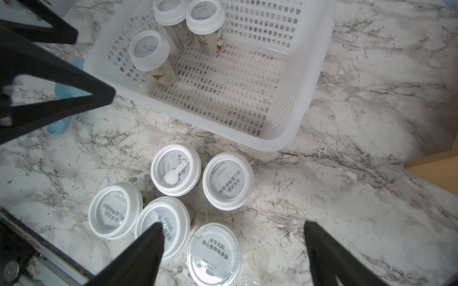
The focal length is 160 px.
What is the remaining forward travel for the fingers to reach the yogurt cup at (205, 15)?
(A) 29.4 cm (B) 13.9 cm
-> A
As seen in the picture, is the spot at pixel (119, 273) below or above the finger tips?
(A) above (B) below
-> B
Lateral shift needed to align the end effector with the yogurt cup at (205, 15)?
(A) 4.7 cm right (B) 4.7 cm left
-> B
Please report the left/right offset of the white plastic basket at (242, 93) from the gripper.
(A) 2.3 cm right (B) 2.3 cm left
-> A
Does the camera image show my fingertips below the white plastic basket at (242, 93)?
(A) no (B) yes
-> B
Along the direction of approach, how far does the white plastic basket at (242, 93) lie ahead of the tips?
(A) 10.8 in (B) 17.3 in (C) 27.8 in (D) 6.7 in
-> A
